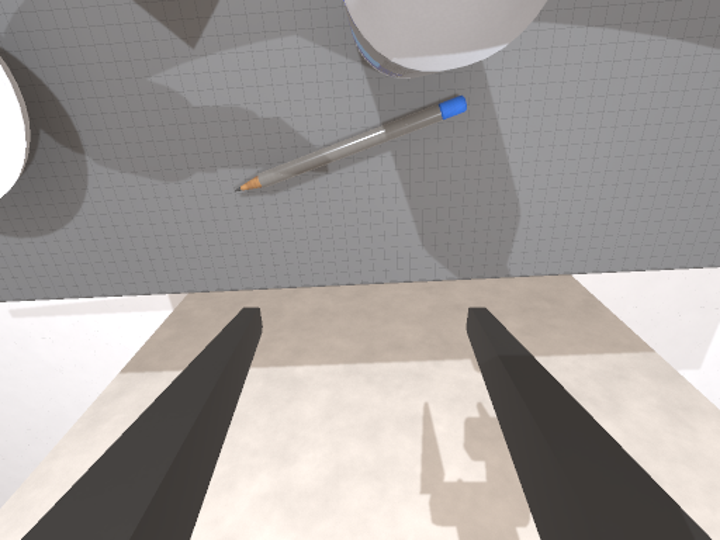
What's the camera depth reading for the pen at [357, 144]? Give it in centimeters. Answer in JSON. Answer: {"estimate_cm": 22.1}
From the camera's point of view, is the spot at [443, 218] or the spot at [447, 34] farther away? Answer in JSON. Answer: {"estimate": "spot at [443, 218]"}
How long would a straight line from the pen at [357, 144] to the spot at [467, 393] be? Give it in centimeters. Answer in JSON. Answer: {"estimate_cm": 53.8}
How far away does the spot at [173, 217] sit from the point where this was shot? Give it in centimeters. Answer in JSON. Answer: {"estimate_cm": 25.1}
